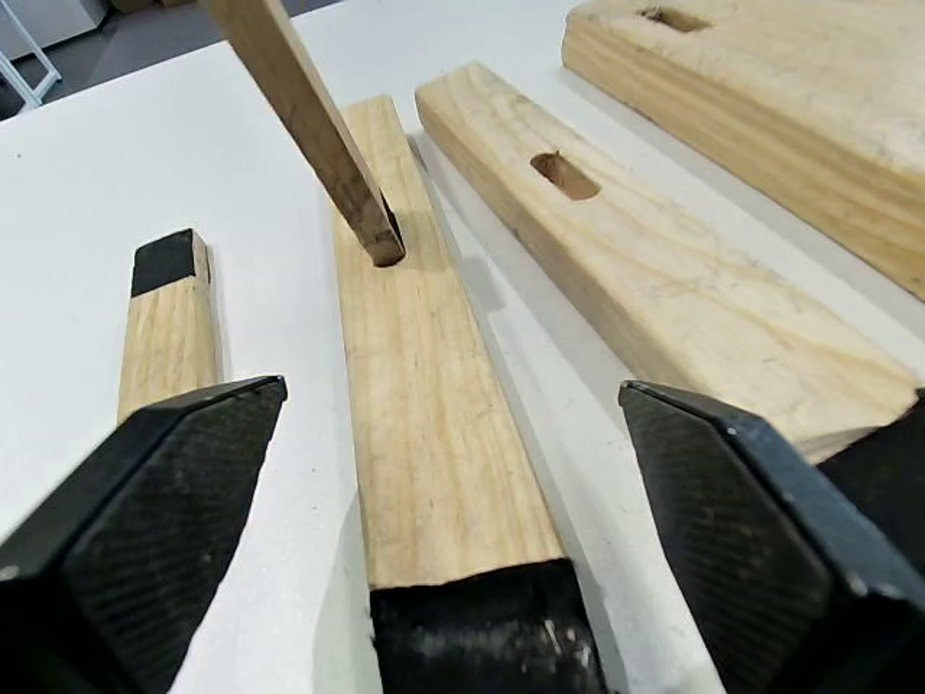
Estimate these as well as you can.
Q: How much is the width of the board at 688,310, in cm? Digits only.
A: 4.2
